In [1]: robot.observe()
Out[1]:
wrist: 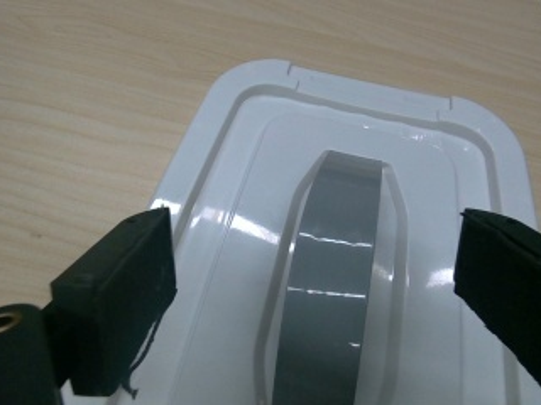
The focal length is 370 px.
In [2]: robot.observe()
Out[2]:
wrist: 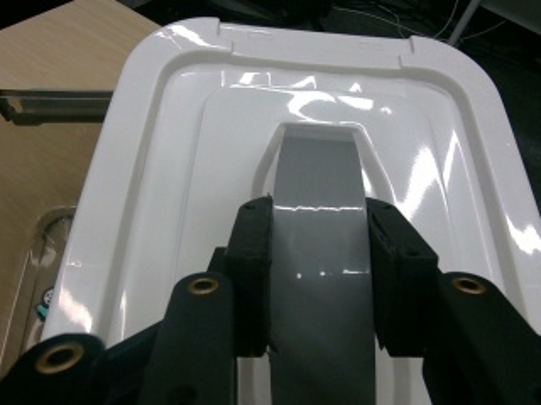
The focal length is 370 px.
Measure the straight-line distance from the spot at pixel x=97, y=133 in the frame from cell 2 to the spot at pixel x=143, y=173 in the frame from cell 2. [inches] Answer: 8.5 inches.
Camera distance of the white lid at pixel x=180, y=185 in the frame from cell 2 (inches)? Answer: 4.9 inches.
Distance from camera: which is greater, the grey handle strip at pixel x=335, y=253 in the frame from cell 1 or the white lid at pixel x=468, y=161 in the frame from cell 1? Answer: The white lid.
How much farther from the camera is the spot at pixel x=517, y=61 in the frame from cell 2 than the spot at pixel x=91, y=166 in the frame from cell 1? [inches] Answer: 65.9 inches.
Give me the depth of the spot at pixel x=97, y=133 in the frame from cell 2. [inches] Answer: 12.1 inches.
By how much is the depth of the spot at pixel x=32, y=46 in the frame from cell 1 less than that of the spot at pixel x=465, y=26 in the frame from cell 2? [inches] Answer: 58.4 inches.
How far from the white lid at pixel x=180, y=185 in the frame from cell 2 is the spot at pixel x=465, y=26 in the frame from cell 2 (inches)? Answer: 80.1 inches.
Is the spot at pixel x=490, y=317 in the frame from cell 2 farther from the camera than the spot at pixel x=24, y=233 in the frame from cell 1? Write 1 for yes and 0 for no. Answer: 0
